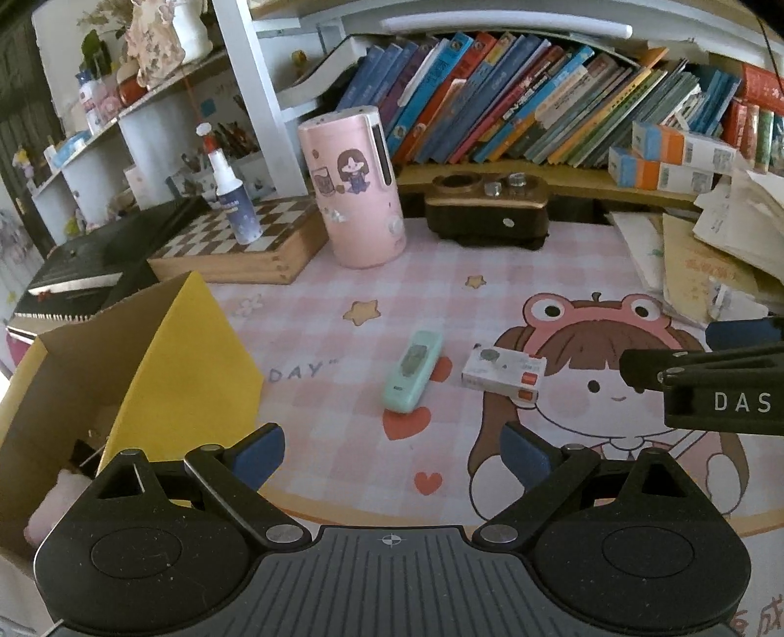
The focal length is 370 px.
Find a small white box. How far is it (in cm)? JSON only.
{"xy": [507, 372], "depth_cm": 24.2}
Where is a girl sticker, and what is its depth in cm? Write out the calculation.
Location: (352, 164)
Opposite edges: (339, 176), (368, 166)
Apparent span = sqrt((368 - 339)**2 + (176 - 166)**2) = 31 px
Physical span ~ 2.8 cm
Depth = focal length * physical span / apparent span = 370 * 2.8 / 31 = 33.4 cm
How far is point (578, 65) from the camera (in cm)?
31.7
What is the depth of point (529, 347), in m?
0.27
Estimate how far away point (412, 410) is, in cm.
25.4
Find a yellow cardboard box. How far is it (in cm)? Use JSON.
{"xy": [156, 375], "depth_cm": 16.7}
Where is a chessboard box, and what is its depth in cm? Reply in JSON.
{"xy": [295, 235], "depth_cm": 40.1}
